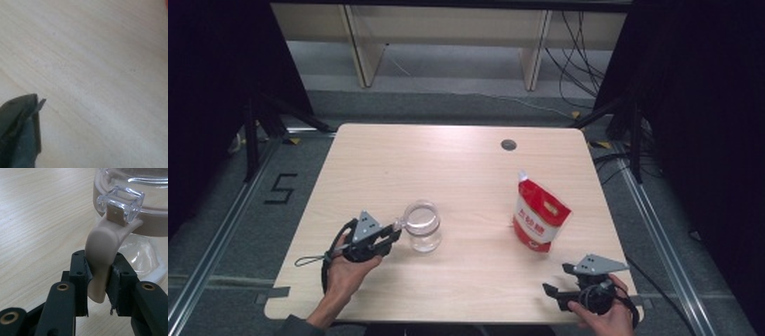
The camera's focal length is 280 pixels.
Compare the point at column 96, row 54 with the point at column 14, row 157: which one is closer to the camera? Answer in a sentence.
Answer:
Of the point at column 14, row 157 and the point at column 96, row 54, the one nearer the lens is the point at column 14, row 157.
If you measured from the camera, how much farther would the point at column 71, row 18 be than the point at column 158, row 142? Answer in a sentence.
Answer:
How much farther the point at column 71, row 18 is than the point at column 158, row 142 from the camera: 4.9cm.
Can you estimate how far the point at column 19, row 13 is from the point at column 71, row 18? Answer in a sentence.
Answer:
A string stretched from the point at column 71, row 18 to the point at column 19, row 13 would measure 3.4cm.
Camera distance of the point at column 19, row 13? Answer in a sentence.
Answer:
The depth of the point at column 19, row 13 is 18.2cm.
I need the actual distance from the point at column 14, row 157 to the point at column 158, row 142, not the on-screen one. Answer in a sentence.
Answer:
The vector from the point at column 14, row 157 to the point at column 158, row 142 has a length of 7.4cm.
